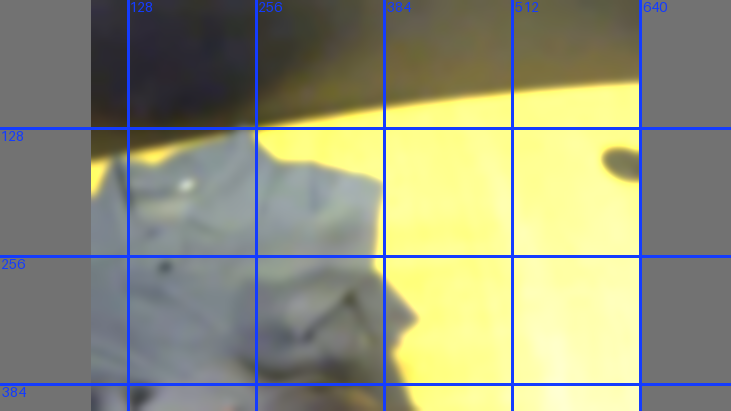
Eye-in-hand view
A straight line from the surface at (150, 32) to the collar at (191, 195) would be 18.3 centimeters long.
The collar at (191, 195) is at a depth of 41.9 centimeters.
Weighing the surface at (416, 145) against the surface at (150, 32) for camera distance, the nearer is the surface at (150, 32).
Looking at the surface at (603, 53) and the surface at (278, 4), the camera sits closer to the surface at (278, 4).
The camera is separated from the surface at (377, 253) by 36.1 centimeters.
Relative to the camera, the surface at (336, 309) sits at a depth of 26.1 centimeters.
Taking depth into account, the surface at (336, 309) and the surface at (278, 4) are 26.8 centimeters apart.
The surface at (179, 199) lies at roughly 41.8 centimeters from the camera.
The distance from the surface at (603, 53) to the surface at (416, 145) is 24.8 centimeters.
